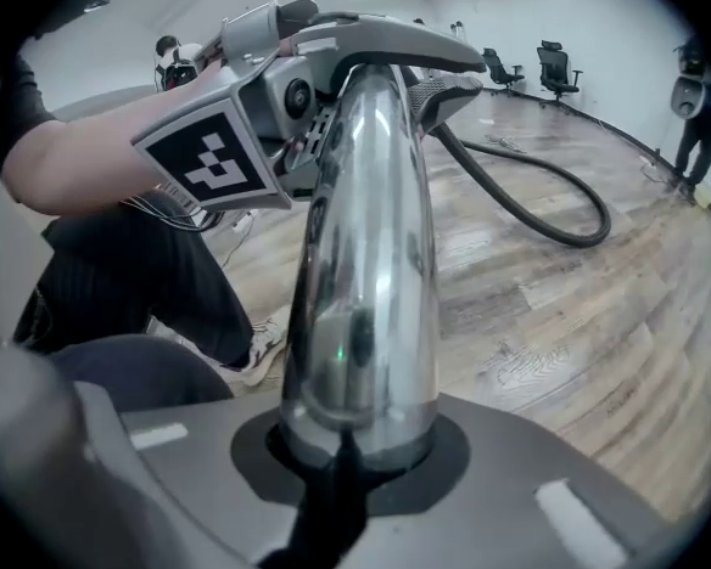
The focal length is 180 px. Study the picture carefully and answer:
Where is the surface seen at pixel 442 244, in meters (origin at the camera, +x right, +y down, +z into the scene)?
(0.273, -0.126, 0.544)

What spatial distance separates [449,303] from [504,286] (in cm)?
16.1

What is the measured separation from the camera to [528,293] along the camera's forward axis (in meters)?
0.37

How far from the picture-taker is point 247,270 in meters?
0.82

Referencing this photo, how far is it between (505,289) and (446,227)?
28.4 centimetres

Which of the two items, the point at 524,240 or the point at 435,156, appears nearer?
the point at 524,240

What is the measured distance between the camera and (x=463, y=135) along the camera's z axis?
101.9cm

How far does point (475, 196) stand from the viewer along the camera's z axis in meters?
0.62

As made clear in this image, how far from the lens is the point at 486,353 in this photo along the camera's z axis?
1.133 feet

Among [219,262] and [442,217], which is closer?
[442,217]

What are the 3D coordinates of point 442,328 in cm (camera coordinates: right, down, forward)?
(21.0, 10.6, 41.2)

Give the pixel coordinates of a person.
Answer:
(698,112)

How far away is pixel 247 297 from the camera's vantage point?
2.335 ft

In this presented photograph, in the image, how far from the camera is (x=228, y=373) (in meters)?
0.53

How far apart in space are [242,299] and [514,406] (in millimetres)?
948

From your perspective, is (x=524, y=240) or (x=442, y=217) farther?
(x=442, y=217)

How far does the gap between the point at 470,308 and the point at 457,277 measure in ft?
0.32

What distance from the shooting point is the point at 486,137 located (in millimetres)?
926
